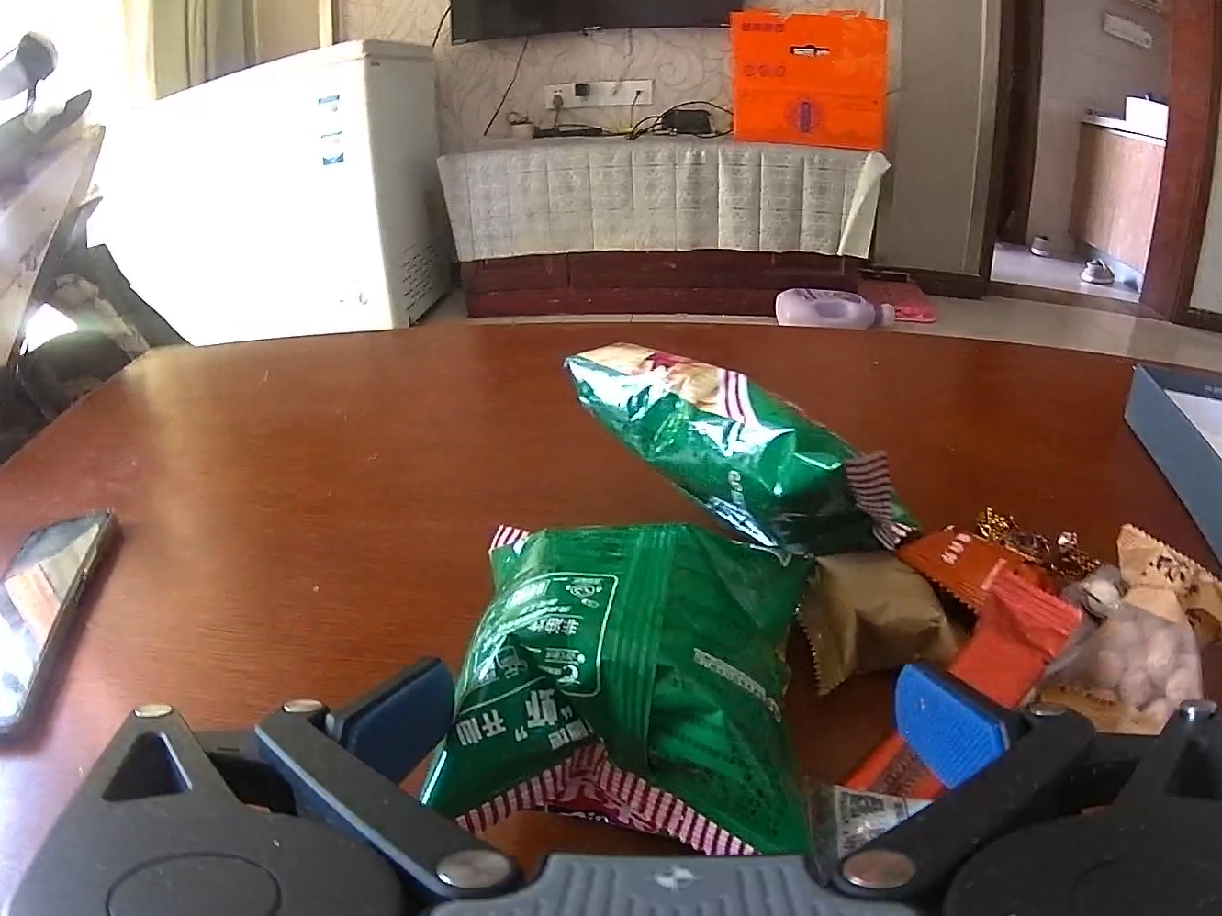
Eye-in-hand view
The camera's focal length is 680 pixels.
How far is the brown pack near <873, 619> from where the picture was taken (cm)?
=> Maybe 21.5 cm.
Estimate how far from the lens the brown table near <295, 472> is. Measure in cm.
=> Estimated at 34.4 cm.
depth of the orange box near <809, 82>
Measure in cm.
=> Looks like 152.7 cm.
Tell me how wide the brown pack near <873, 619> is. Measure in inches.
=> It measures about 1.9 in.
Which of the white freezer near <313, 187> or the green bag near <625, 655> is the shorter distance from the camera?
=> The green bag sits closer.
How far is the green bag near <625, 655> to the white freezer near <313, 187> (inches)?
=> Somewhere around 74.8 in.
